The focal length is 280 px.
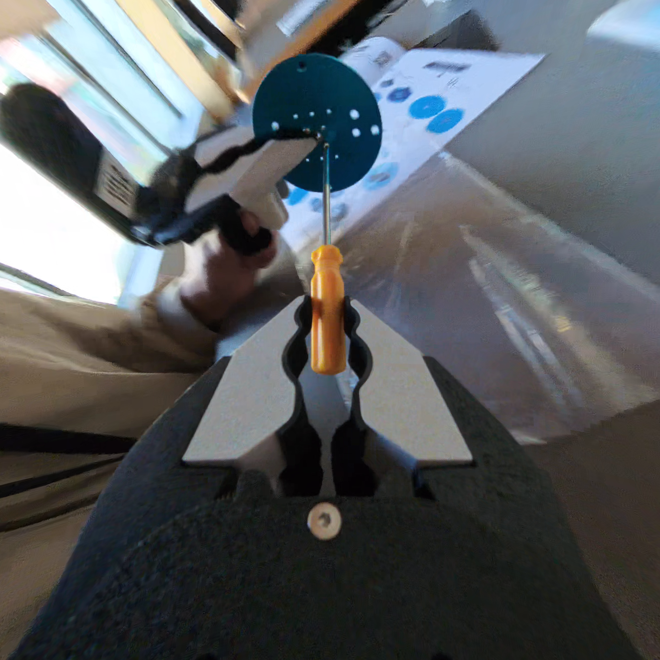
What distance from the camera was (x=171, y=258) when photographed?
2.16 meters

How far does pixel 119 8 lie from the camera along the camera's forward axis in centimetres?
304.7

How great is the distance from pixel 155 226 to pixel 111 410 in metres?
0.17

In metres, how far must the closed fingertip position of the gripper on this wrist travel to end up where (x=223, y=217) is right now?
0.11

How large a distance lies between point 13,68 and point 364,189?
337.8 centimetres

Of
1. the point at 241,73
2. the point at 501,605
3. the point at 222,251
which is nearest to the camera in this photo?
the point at 501,605

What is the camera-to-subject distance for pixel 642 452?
0.377 feet

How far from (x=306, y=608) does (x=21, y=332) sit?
355 millimetres

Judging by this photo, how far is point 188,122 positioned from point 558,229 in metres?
4.87

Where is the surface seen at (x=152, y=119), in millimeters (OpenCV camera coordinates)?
(-2108, -2500, 3288)

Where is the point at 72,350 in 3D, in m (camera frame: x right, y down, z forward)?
(-0.261, 0.021, 0.280)

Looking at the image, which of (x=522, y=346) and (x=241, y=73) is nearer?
(x=522, y=346)

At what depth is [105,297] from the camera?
1.92 meters

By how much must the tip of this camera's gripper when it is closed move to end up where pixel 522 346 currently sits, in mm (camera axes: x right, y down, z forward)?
(109, 24, 3)

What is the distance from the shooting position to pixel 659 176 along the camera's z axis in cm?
15.8

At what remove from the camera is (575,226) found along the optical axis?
169mm

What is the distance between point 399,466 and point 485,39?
0.45 meters

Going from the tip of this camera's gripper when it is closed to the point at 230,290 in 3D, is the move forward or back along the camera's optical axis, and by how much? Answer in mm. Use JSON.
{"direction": "forward", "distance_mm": 153}

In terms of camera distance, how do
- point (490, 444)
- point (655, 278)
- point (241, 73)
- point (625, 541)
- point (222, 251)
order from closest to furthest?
1. point (490, 444)
2. point (625, 541)
3. point (655, 278)
4. point (222, 251)
5. point (241, 73)

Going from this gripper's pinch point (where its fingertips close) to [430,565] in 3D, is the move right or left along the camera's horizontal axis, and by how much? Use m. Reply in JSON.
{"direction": "right", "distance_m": 0.017}

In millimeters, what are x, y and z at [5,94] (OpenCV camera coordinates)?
(-177, -129, 151)

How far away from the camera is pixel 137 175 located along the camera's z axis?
2738mm

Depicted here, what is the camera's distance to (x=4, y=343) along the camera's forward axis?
22.3 cm

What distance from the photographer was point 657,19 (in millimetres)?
202

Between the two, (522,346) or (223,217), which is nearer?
(522,346)

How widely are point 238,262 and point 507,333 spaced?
0.776ft
